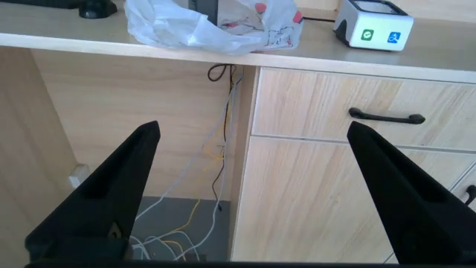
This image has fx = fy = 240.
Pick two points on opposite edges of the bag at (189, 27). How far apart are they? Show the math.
Physical span ≈ 29.5 cm
Endpoints: (128, 27), (302, 27)
Span in pixels = 302 − 128 = 174 px
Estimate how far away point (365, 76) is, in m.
0.383
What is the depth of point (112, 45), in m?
0.365
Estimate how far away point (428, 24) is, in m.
0.577
